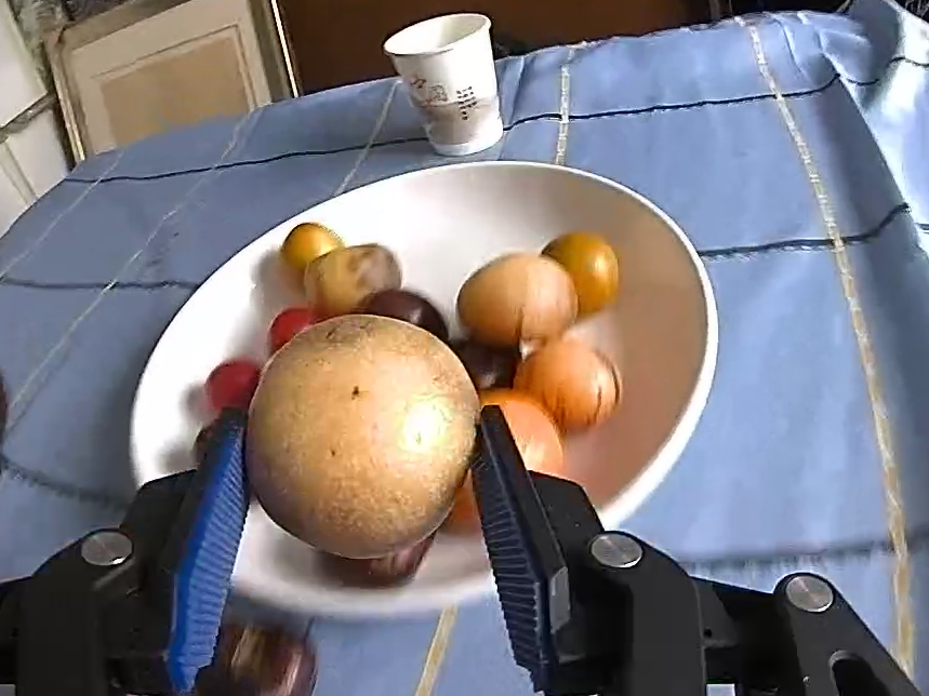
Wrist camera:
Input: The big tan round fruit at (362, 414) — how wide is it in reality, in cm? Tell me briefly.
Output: Best guess: 3.9 cm.
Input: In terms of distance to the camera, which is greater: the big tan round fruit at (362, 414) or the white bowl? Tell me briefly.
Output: Probably the white bowl.
